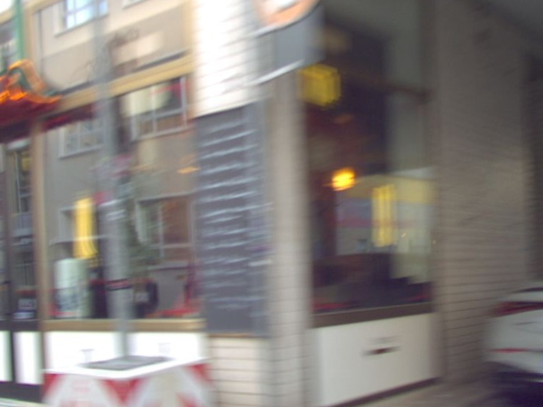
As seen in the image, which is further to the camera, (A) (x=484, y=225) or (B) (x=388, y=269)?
(A) (x=484, y=225)

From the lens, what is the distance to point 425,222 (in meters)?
7.07

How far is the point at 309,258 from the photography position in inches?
211

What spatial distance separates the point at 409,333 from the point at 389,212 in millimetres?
1249

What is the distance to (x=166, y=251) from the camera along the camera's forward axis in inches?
252

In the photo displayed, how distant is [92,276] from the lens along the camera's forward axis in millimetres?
6922

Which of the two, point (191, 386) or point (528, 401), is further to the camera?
point (528, 401)

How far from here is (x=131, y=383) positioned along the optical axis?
4676mm

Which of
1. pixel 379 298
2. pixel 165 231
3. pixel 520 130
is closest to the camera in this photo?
pixel 165 231

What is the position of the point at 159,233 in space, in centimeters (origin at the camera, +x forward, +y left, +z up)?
(631, 92, -25)

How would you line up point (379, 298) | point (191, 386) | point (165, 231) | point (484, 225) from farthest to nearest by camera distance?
point (484, 225) > point (379, 298) > point (165, 231) > point (191, 386)

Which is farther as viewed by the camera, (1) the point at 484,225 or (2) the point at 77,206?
(1) the point at 484,225

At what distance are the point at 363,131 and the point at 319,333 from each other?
8.62ft

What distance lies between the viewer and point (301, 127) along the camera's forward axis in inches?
212

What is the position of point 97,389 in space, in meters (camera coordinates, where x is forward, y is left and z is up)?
(4.72, 1.09, -1.14)

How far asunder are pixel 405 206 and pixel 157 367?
126 inches

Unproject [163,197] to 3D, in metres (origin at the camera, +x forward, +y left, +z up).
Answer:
(6.37, 0.89, 0.04)

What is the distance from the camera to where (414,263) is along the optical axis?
7181 mm

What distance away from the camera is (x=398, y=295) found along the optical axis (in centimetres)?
786

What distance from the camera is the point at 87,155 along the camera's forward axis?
23.0ft

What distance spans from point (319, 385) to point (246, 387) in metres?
0.53

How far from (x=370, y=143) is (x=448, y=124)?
823mm

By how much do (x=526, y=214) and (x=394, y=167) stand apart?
2.28 meters
